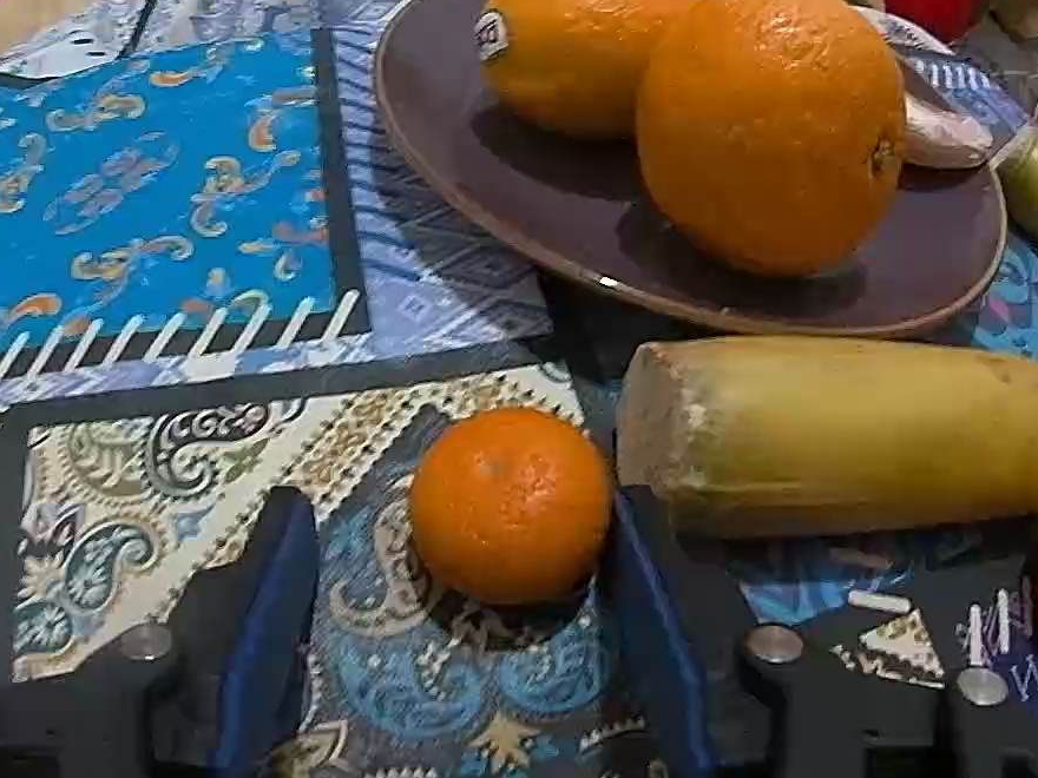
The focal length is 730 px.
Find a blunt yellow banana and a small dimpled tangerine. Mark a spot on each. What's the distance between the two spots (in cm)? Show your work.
Blunt yellow banana: at (858, 434), depth ≈ 11.0 cm
Small dimpled tangerine: at (512, 505), depth ≈ 10.8 cm
Difference across the image ≈ 6.1 cm
Depth difference = 11.0 - 10.8 = 0.2 cm
Straight-line distance = sqrt(difference across the image^2 + depth difference^2) = sqrt(6.1^2 + 0.2^2) = 6.1 cm
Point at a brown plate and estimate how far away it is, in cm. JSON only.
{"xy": [462, 139], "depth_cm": 18.5}
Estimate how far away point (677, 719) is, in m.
0.072
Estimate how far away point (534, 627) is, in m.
0.118
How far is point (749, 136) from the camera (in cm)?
12.6
